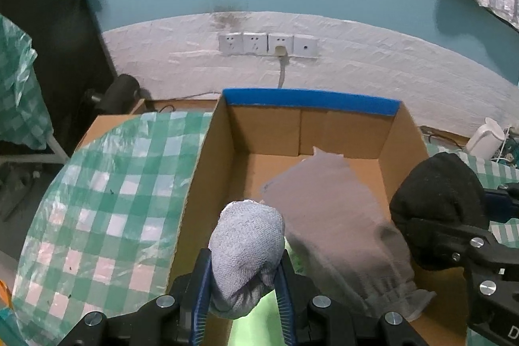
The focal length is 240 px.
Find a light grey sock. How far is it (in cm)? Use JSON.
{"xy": [246, 244], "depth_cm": 10.2}
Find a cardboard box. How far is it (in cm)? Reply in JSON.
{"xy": [261, 131], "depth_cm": 32.0}
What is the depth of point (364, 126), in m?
0.279
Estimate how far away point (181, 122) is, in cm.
39.5
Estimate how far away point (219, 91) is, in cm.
93.1
